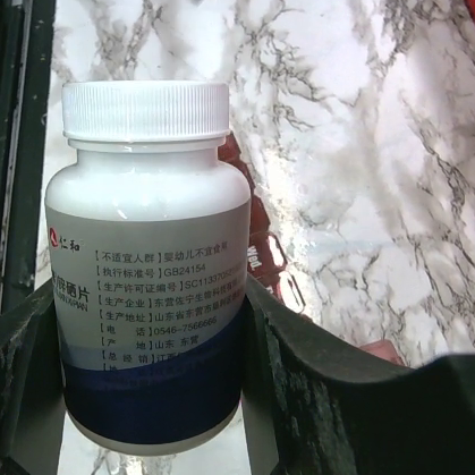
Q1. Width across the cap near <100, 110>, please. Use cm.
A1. Probably around 1.2 cm.

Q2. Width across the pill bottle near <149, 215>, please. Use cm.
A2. Probably around 4.5 cm.

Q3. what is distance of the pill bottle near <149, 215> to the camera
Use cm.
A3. 8.8 cm or so.

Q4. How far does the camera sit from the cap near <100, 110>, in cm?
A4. It's roughly 8.9 cm from the lens.

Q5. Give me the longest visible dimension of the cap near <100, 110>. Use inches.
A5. I'd say 1.4 in.

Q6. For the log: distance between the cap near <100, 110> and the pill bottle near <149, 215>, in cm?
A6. Best guess: 2.3 cm.

